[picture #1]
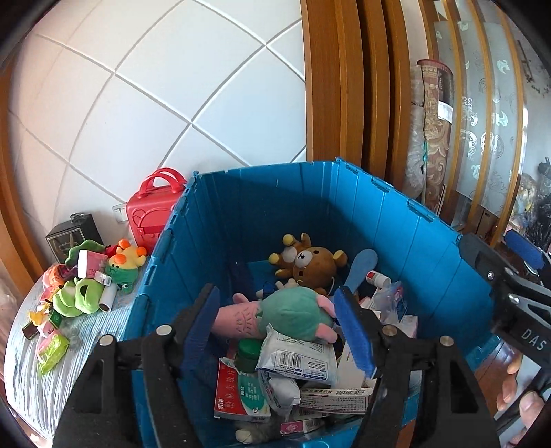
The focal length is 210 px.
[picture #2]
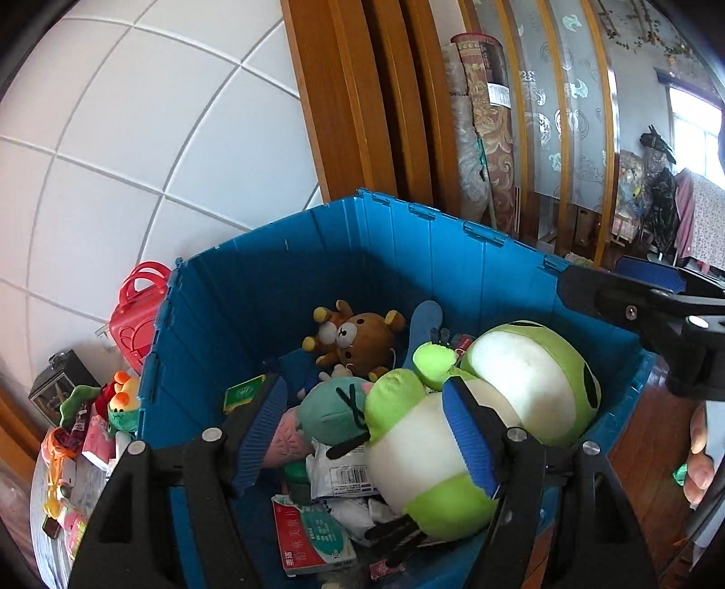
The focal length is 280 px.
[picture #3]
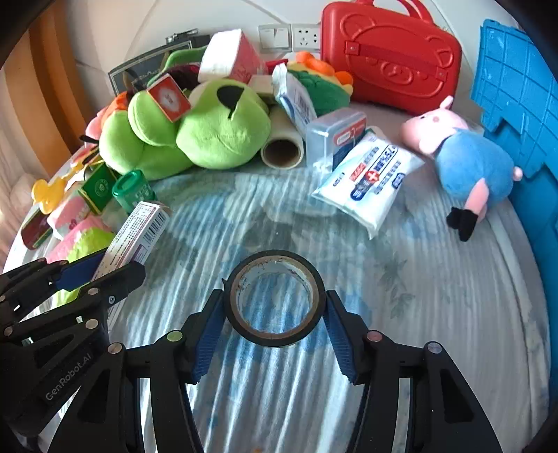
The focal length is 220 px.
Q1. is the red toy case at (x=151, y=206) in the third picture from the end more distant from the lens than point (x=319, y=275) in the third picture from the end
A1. yes

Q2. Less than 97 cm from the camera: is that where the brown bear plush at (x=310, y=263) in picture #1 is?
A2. yes

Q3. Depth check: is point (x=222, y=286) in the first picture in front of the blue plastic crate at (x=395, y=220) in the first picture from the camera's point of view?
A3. no

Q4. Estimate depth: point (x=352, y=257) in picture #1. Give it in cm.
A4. It's about 50.3 cm away.

